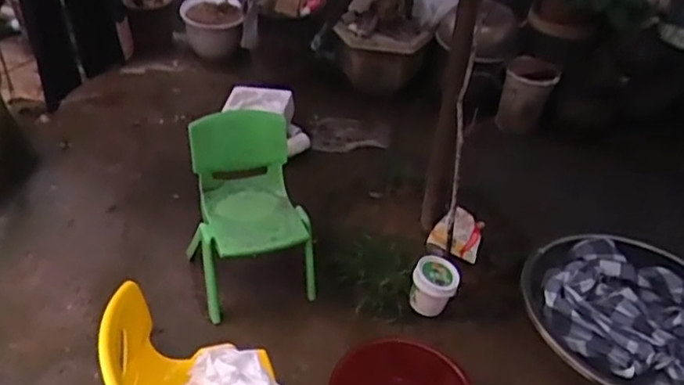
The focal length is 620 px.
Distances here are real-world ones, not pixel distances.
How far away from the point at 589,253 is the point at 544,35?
0.879 meters

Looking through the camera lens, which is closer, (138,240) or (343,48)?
(138,240)

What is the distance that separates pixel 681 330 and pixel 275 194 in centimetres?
109.7

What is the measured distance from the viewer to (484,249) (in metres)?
1.891

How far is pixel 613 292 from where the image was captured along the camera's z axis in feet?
5.436

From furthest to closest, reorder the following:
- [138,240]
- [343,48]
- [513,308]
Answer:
1. [343,48]
2. [138,240]
3. [513,308]

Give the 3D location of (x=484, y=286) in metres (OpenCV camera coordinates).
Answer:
(0.394, 0.261, 1.719)

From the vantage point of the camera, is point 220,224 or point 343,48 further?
point 343,48

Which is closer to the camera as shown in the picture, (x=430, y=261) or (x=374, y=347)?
(x=374, y=347)

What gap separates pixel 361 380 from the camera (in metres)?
1.520

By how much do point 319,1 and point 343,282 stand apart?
3.084ft

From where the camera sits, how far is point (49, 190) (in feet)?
6.178

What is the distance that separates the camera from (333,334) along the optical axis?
166.2 centimetres

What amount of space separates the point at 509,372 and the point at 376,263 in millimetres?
448

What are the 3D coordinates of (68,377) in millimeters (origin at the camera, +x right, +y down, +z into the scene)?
(-663, 449, 1505)

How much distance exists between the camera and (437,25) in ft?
7.314

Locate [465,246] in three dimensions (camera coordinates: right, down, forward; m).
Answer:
(0.371, 0.163, 1.865)

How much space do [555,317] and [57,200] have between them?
147.4 centimetres

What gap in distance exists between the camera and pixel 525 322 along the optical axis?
1.664m

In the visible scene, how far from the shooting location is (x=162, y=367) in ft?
4.047

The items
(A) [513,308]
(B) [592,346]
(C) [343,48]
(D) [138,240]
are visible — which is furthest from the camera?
(C) [343,48]

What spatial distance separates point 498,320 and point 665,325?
40.9 cm

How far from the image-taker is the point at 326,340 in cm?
166.0
